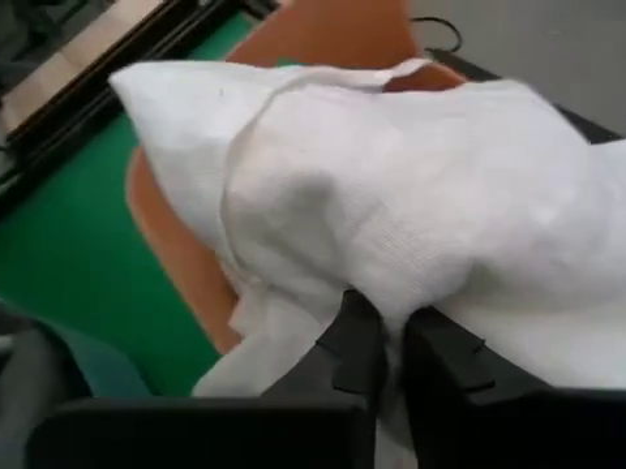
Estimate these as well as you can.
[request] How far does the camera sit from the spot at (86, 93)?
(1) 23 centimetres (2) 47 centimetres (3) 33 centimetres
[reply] (2)
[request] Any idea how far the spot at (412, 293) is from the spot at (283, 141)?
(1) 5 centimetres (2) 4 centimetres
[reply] (1)
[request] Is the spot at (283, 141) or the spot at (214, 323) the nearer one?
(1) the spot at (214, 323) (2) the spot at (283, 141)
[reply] (2)
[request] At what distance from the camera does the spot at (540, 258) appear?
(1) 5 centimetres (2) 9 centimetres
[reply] (2)
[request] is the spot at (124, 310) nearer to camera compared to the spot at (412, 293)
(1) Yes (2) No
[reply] (2)
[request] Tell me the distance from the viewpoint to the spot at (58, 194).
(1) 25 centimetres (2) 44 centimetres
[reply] (2)
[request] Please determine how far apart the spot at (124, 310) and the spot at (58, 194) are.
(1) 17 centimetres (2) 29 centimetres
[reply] (1)
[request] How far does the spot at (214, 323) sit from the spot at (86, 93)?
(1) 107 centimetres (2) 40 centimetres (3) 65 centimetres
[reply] (2)
